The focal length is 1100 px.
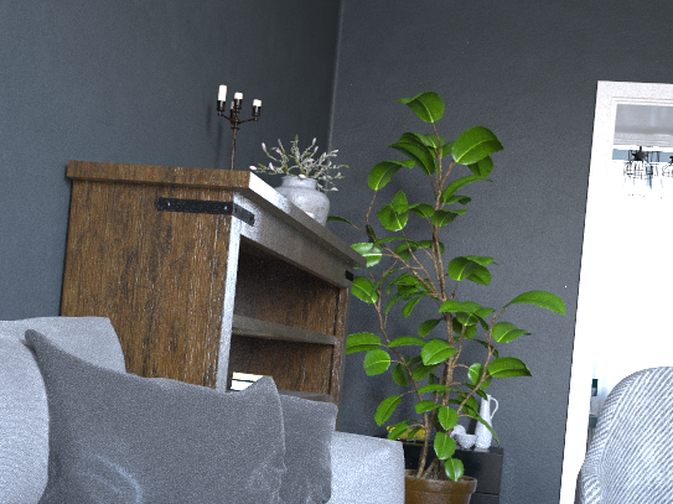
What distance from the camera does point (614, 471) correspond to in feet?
7.73

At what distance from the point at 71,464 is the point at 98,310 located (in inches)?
40.5

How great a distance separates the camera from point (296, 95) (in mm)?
5104

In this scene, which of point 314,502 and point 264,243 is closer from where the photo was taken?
point 314,502

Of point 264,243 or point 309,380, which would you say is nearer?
point 264,243

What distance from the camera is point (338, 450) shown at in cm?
224

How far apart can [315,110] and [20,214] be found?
126 inches

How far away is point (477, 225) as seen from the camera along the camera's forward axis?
571 cm

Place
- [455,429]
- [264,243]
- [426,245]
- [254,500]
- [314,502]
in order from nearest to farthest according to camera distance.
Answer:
[254,500] → [314,502] → [264,243] → [426,245] → [455,429]

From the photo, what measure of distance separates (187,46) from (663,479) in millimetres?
1993

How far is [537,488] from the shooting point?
551 cm

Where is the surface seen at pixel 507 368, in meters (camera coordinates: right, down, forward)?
(0.70, 0.47, 4.46)

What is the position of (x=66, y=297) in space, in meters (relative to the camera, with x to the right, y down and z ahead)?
(-0.65, 0.11, 2.65)

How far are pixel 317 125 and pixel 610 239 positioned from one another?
516 centimetres

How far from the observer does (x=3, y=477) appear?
1557mm

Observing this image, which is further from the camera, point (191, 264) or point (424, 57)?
point (424, 57)

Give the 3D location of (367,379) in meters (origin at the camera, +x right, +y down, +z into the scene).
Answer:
(0.16, 0.67, 5.72)

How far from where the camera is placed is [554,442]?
5.52 m

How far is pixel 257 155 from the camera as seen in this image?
4.47m

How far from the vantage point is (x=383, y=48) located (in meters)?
5.90

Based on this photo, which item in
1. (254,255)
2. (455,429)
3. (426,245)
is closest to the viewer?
(254,255)

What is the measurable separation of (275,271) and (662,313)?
6346 mm

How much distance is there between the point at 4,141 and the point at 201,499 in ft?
3.39
